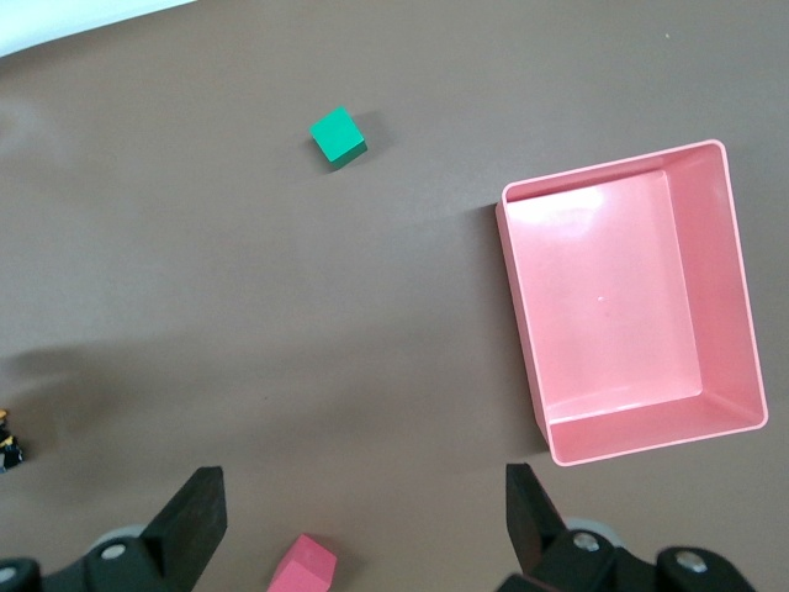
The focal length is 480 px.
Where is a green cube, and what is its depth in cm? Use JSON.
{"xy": [337, 136], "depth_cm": 55.7}
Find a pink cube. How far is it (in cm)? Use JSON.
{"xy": [306, 569], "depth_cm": 58.7}
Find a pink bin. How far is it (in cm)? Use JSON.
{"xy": [523, 322], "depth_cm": 56.9}
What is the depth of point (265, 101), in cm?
60.3
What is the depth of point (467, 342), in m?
0.62
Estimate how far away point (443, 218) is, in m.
0.61
